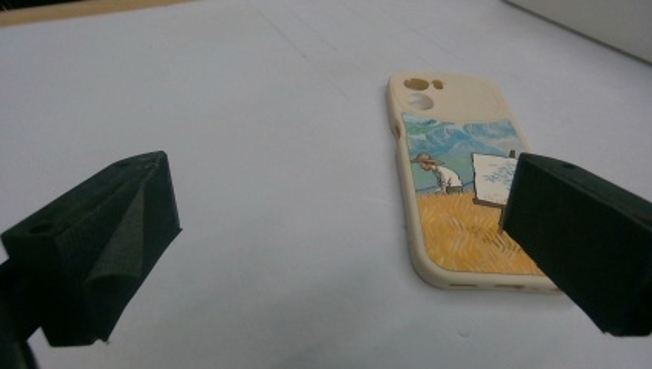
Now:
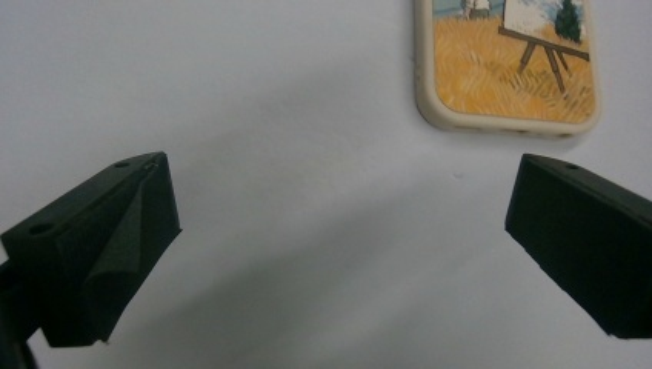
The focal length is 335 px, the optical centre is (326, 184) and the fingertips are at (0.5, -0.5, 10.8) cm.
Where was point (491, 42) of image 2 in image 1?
[469, 210]
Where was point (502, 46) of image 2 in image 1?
[479, 213]
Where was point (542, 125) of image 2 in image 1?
[534, 279]
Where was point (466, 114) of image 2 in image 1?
[458, 272]
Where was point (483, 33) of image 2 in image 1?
[460, 203]
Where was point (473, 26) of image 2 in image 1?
[451, 199]
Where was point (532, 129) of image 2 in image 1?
[527, 284]
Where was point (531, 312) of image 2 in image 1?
out of view
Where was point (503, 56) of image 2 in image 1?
[482, 221]
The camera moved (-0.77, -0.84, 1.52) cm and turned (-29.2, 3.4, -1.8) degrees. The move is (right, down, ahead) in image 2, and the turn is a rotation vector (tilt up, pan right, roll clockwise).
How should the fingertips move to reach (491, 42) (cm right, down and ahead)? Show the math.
Same point in image 1: (469, 210)
Lens distortion: small
Without the rotation = (469, 210) rotated by (29.2, -3.4, 1.8) degrees = (460, 36)
Parallax in x = 460 − 491 = -31 px
Pixels from centre = 460 − 326 = 134 px
Depth = (focal length × move right − pixels from centre × move ahead) ÷ parallax = (335 × (-0.77) − 134 × 1.52) ÷ (-31) = (-257.95 − 203.68) ÷ (-31) = -461.63 ÷ (-31) = 14.9 cm
Right of the camera = (x − centre x) × depth ÷ focal length = (491 − 326) × 14.9 ÷ 335 = 7.3 cm
Down from the camera = (y − centre y) × depth ÷ focal length = (42 − 184) × 14.9 ÷ 335 = -6.3 cm
Offset = (right, down, depth) − fingertips = (7.3, -6.3, 14.9) − (0.5, -0.5, 10.8) = (6.8, -5.8, 4.1) cm
If I closed now, would that point be between the fingertips? no
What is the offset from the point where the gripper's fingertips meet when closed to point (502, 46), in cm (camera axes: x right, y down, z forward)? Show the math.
Same point in image 1: (479, 213)
Lens distortion: small
Without the rotation = (479, 213) rotated by (29.2, -3.4, 1.8) degrees = (469, 40)
Parallax in x = 469 − 502 = -33 px
Pixels from centre = 469 − 326 = 143 px
Depth = (focal length × move right − pixels from centre × move ahead) ÷ parallax = (335 × (-0.77) − 143 × 1.52) ÷ (-33) = (-257.95 − 217.36) ÷ (-33) = -475.31 ÷ (-33) = 14.4 cm
Right of the camera = (x − centre x) × depth ÷ focal length = (502 − 326) × 14.4 ÷ 335 = 7.6 cm
Down from the camera = (y − centre y) × depth ÷ focal length = (46 − 184) × 14.4 ÷ 335 = -5.9 cm
Offset = (right, down, depth) − fingertips = (7.6, -5.9, 14.4) − (0.5, -0.5, 10.8) = (7.1, -5.4, 3.6) cm
If I closed now, would that point be between the fingertips? no
